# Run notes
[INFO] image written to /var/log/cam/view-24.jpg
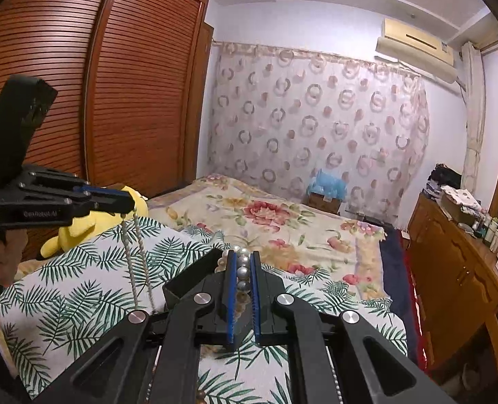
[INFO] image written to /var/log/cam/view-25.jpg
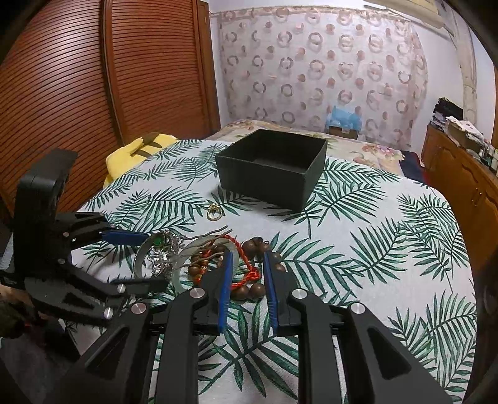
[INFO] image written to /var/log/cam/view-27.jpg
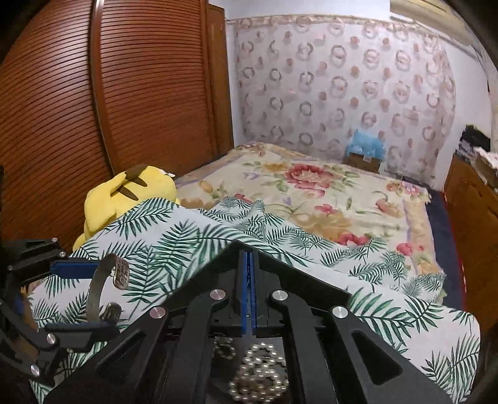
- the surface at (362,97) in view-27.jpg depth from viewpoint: 4.3 ft
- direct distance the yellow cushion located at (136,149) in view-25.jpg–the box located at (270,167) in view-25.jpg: 2.2 ft
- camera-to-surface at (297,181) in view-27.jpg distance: 3.2 ft
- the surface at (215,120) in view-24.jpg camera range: 7.3 ft
